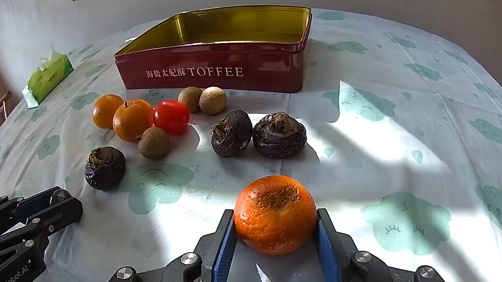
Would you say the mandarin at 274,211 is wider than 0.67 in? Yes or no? yes
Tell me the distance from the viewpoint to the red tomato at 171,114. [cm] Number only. 16.2
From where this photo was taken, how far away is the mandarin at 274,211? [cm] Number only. 9.9
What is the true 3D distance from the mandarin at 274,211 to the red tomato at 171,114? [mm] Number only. 119
